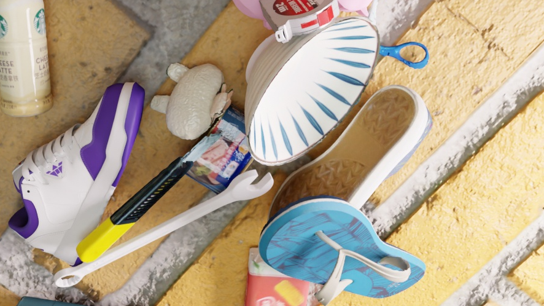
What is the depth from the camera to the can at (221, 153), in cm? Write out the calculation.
Edges: (242, 113), (199, 183)
Actual size parallel to the image plane ≈ 9.3 cm
Size in pixels = √((242 - 199)² + (183 - 113)²) = 82 px
Focal length ≈ 560 px
Distance from the camera = focal length · actual size / size in pixels = 560 · 9.3 / 82 = 63.5 cm
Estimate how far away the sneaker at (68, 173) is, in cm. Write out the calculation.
Edges: (126, 82), (45, 252)
Actual size parallel to the image plane ≈ 20.9 cm
Size in pixels = √((126 - 45)² + (252 - 82)²) = 188 px
Distance from the camera = focal length · actual size / size in pixels = 560 · 20.9 / 188 = 62.3 cm
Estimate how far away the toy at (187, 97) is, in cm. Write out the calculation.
Edges: (150, 102), (231, 102)
Actual size parallel to the image plane ≈ 8.6 cm
Size in pixels = 231 - 150 = 81 px
Distance from the camera = focal length · actual size / size in pixels = 560 · 8.6 / 81 = 59.5 cm
